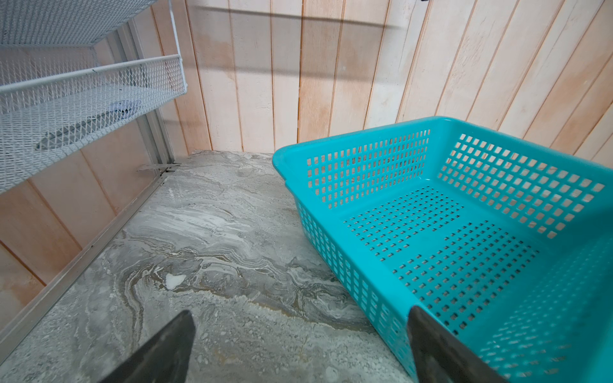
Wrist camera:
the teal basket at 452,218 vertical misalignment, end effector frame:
7.3 centimetres down.
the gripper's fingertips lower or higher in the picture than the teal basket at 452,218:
Lower.
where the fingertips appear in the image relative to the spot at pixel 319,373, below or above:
Above.
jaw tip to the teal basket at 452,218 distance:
29.8 centimetres.
